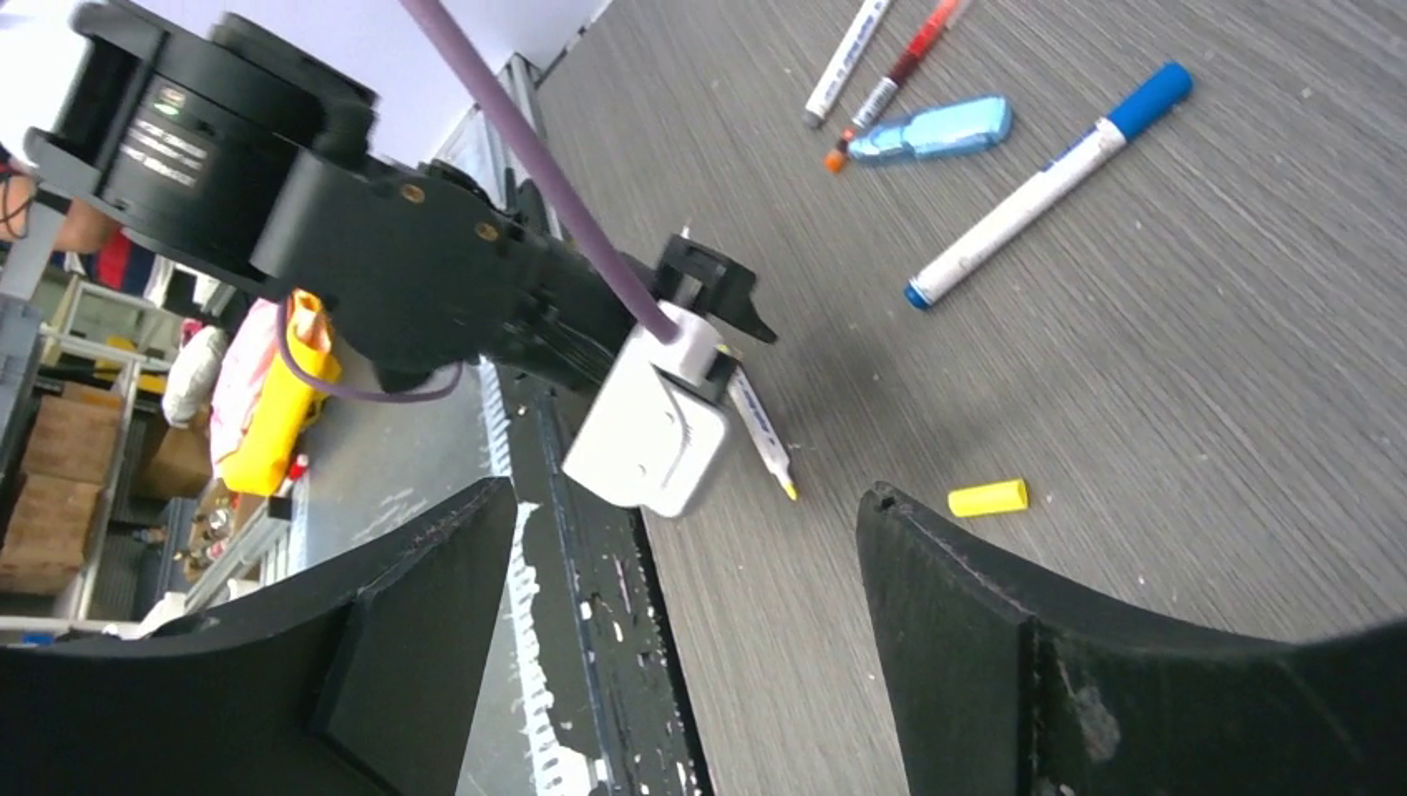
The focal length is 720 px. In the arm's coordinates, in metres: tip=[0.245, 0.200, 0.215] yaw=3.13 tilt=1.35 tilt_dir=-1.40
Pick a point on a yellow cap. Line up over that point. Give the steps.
Yellow cap: at (994, 498)
Spot straight below the gripper: (997, 604)
Error right in the picture ≈ 0.009 m
Error up in the picture ≈ 0.042 m
Picture right, in the arm's axes = (cos(yaw), sin(yaw)) = (cos(3.13), sin(3.13)) = (-1.000, 0.012)
Picture up, in the arm's axes = (-sin(yaw), cos(yaw)) = (-0.012, -1.000)
Move = error right × picture right + error up × picture up = 0.009 × (-1.000, 0.012) + 0.042 × (-0.012, -1.000) = (-0.010, -0.042) m
Goal = tip + move = (0.245, 0.200) + (-0.010, -0.042) = (0.235, 0.158) m
Length of the move = √((-0.010)² + (-0.042)²) = 0.043 m
Lined up already (within 0.02 m)? 0.043 ≥ 0.02, so no
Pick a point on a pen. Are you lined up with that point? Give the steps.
Pen: at (1145, 106)
Spot straight below the gripper: (997, 604)
Error right in the picture ≈ 0.102 m
Error up in the picture ≈ 0.193 m
Picture right, in the arm's axes = (cos(yaw), sin(yaw)) = (cos(3.13), sin(3.13)) = (-1.000, 0.012)
Picture up, in the arm's axes = (-sin(yaw), cos(yaw)) = (-0.012, -1.000)
Move = error right × picture right + error up × picture up = 0.102 × (-1.000, 0.012) + 0.193 × (-0.012, -1.000) = (-0.104, -0.192) m
Goal = tip + move = (0.245, 0.200) + (-0.104, -0.192) = (0.141, 0.008) m
Length of the move = √((-0.104)² + (-0.192)²) = 0.218 m
Lined up (within 0.02 m)? 0.218 ≥ 0.02, so no
